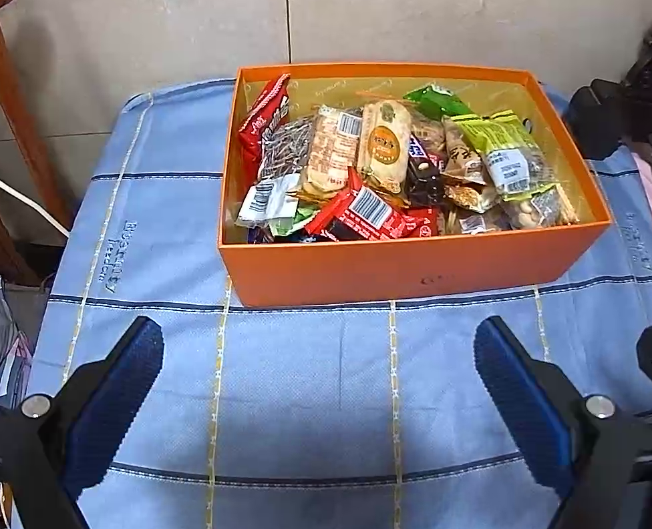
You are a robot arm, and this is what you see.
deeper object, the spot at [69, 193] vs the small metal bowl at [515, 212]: Small metal bowl not visible
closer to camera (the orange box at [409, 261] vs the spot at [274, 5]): The orange box at [409, 261]
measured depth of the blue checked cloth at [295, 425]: 33.9 centimeters
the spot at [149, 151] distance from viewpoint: 47.6 centimeters
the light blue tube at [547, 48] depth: No light blue tube visible
